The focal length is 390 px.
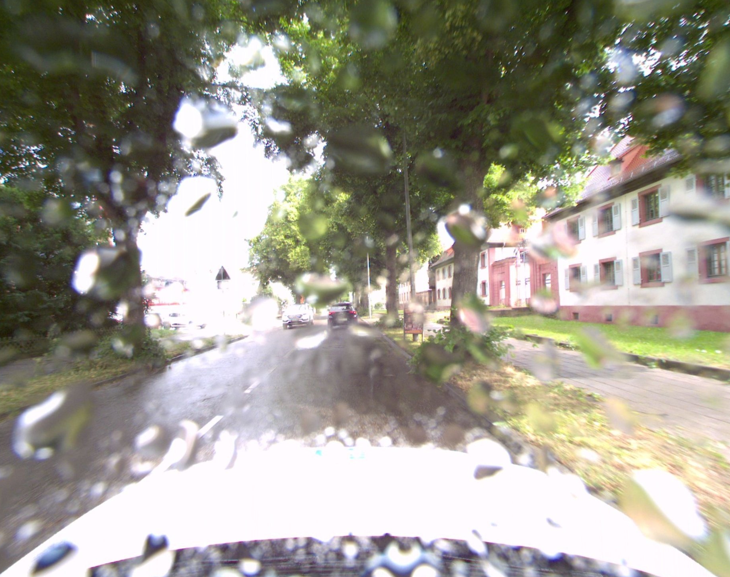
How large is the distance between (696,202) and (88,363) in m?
22.7

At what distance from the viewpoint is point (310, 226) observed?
148 ft

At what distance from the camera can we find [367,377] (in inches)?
308

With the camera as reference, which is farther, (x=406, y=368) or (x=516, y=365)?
(x=406, y=368)

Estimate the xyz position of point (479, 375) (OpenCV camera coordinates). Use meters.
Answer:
(1.97, 1.50, 6.84)

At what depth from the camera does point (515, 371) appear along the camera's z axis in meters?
7.05

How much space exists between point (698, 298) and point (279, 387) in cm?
1869

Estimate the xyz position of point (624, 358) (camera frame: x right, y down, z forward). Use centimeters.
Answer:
(547, 149, 852)

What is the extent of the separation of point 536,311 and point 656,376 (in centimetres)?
2168

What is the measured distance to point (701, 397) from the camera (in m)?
5.39

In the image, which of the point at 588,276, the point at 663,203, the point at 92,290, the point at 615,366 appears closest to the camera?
the point at 615,366

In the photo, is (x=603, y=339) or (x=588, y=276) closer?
(x=603, y=339)

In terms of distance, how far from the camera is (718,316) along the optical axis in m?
16.2

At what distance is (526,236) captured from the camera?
40.0 m

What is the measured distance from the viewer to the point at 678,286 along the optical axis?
18158mm

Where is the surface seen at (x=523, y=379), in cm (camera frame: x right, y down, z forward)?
(257, 148, 646)

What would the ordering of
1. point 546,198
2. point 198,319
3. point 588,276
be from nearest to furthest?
point 546,198, point 588,276, point 198,319

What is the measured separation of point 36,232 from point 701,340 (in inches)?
924

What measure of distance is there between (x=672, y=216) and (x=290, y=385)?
19.6 m

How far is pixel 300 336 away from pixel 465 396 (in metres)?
13.5

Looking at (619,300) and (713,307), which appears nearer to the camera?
(713,307)

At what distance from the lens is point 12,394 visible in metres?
6.34

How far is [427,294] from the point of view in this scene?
2797 inches
